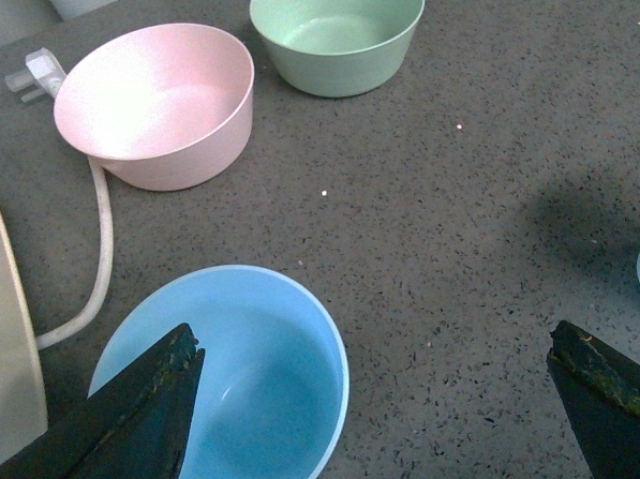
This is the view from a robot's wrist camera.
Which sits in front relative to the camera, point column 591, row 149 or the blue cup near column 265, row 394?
The blue cup near column 265, row 394.

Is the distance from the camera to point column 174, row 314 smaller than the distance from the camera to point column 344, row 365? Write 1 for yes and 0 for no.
0

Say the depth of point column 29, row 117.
Approximately 32.1cm.

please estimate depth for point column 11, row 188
Approximately 28.5cm.

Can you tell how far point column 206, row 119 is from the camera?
Approximately 29.7cm.

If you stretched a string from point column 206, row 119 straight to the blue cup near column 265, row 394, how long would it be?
Approximately 19.1cm.

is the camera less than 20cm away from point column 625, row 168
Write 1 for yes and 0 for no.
0

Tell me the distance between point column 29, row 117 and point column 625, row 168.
Approximately 41.2cm.

